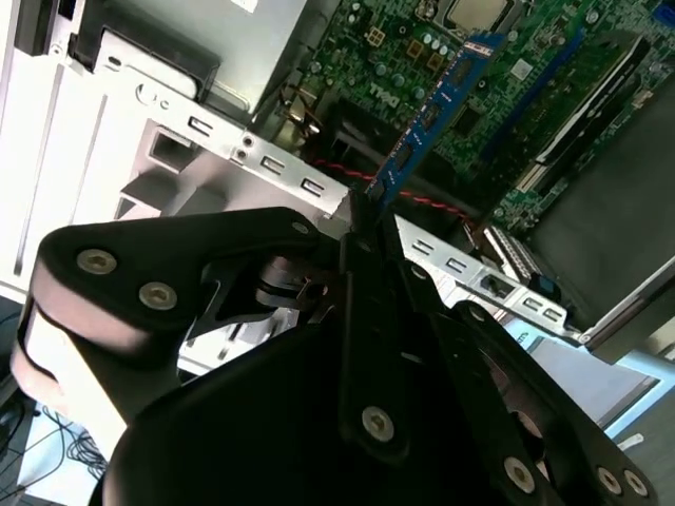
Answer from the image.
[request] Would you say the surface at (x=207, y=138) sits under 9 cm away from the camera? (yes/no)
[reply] No.
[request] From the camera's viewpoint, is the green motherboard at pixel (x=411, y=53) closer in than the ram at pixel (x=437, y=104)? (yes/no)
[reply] No.
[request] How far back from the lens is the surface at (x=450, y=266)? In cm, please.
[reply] About 22.5 cm.
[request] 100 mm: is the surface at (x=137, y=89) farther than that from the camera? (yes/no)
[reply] Yes.
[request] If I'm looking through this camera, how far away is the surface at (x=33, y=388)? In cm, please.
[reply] It's roughly 8.7 cm from the lens.
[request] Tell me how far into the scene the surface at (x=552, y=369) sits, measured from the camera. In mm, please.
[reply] Estimated at 462 mm.
